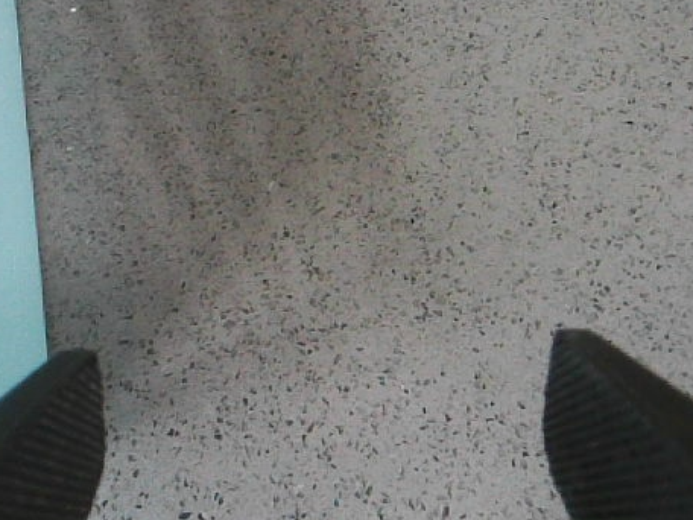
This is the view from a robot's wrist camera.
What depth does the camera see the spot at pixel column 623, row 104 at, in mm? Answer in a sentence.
From where the picture was taken, the spot at pixel column 623, row 104 is about 318 millimetres away.
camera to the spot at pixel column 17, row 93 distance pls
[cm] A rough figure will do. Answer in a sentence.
The spot at pixel column 17, row 93 lies at roughly 34 centimetres from the camera.
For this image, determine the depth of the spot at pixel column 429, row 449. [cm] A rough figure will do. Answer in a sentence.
Seen from the camera, the spot at pixel column 429, row 449 lies at a depth of 26 centimetres.
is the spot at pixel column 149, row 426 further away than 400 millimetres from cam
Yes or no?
No
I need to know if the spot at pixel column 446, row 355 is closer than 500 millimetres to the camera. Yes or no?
Yes
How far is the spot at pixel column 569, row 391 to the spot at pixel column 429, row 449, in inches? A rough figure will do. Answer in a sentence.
The segment joining the spot at pixel column 569, row 391 and the spot at pixel column 429, row 449 has a length of 6 inches.
